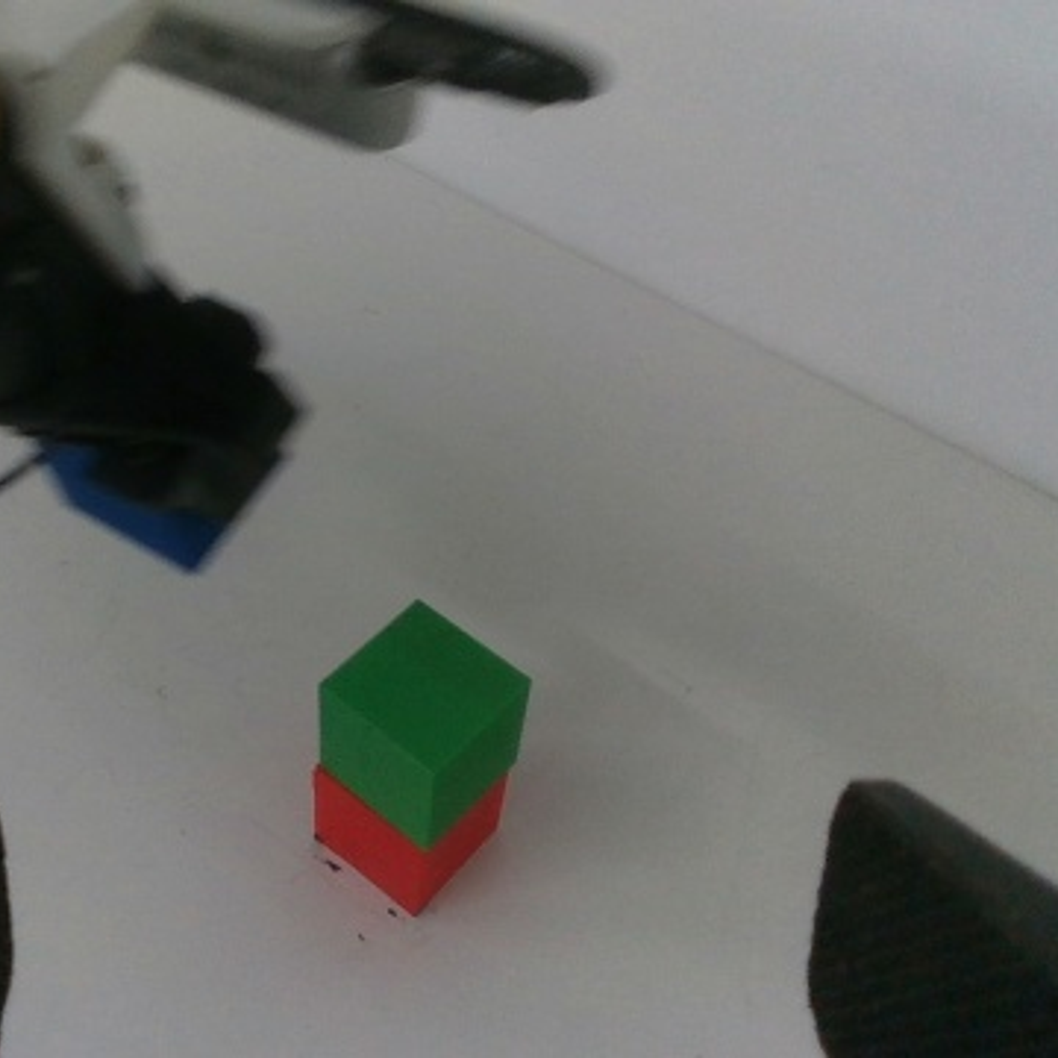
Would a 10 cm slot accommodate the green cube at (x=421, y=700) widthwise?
yes
